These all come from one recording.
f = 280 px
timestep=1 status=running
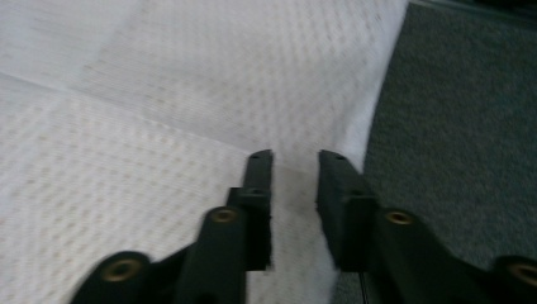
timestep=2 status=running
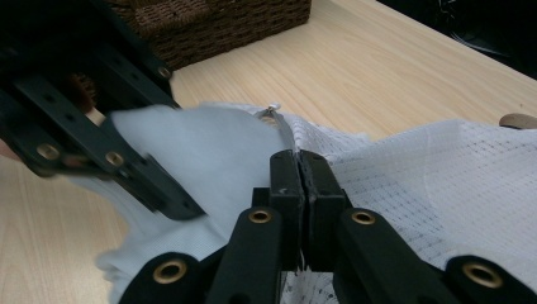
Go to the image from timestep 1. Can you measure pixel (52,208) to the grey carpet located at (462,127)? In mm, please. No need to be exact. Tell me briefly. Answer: Estimated: 839 mm.
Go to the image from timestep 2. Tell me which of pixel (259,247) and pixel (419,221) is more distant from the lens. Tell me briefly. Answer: Probably pixel (419,221).
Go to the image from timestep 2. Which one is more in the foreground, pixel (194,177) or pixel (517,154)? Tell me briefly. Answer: Closer: pixel (194,177)
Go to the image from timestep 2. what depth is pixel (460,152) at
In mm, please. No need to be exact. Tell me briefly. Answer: About 221 mm from the camera.
